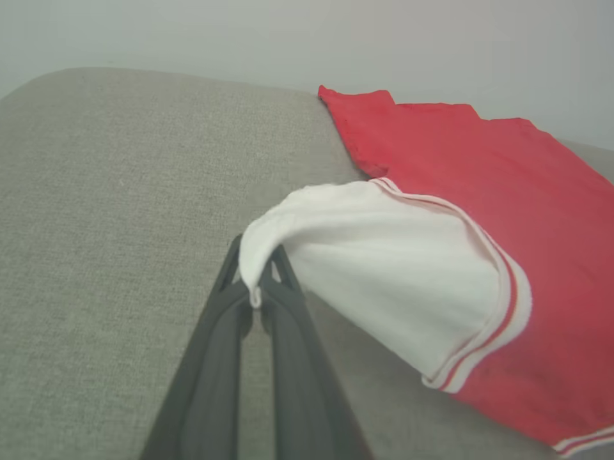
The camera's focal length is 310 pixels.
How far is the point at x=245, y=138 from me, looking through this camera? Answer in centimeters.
Approximately 30.9 centimeters.
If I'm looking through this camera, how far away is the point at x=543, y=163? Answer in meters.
About 0.396 meters from the camera.
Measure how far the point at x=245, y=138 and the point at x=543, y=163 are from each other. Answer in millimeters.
The distance is about 356 millimeters.
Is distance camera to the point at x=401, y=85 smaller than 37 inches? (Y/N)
Y
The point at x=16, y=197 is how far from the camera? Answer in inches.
8.2 inches.
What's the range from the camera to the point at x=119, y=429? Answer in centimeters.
Around 14.2 centimeters.
